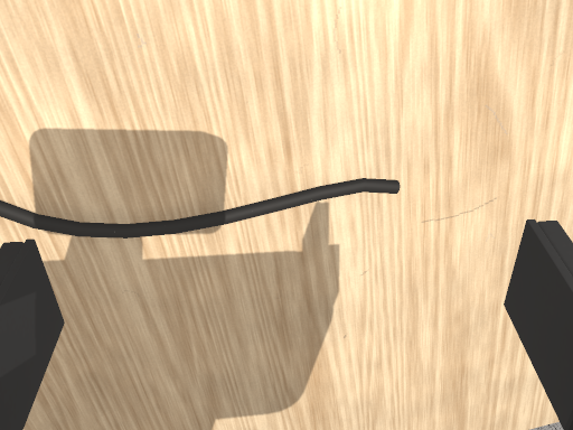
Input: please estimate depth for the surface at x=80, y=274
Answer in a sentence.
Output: Judging by eye, the surface at x=80, y=274 is 23 centimeters from the camera.
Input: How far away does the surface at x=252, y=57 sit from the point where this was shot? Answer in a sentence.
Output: Looking through the camera, the surface at x=252, y=57 is about 19 centimeters away.
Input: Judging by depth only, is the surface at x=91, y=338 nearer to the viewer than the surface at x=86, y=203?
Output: nope
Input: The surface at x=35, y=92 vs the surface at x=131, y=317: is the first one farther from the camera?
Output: nope
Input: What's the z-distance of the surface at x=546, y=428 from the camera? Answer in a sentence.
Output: Seen from the camera, the surface at x=546, y=428 lies at a depth of 208 centimeters.
